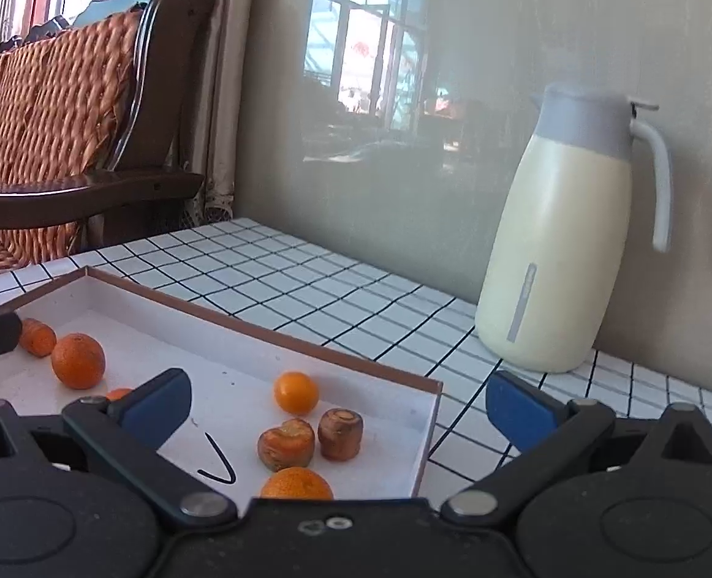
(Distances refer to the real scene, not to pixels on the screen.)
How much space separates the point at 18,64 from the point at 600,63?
144.7 centimetres

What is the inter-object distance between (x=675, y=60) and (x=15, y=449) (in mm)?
601

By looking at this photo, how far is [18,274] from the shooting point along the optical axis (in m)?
0.428

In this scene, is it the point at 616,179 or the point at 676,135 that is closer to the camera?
the point at 616,179

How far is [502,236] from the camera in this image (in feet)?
1.435

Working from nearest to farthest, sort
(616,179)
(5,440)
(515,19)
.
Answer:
(5,440), (616,179), (515,19)

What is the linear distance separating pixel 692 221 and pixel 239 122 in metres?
0.721

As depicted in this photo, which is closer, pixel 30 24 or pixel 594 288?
pixel 594 288

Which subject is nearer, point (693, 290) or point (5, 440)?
point (5, 440)

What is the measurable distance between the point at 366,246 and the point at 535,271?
1.048 feet

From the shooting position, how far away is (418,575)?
0.046 metres

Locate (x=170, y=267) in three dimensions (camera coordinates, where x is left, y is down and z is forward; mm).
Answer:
(226, -25, 528)

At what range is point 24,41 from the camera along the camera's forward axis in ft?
3.411

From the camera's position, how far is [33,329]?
30.6cm

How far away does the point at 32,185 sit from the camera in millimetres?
523

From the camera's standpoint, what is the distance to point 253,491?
25.2cm

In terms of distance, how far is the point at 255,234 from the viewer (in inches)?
26.61

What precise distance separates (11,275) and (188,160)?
1.343 ft

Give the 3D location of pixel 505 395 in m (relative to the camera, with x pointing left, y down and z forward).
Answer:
(-0.042, 0.030, 0.122)

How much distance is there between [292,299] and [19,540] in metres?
0.464

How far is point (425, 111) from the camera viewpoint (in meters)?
0.573

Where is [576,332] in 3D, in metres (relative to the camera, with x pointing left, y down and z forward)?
(-0.215, 0.044, 0.409)

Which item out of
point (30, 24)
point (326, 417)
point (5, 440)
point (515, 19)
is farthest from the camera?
point (30, 24)
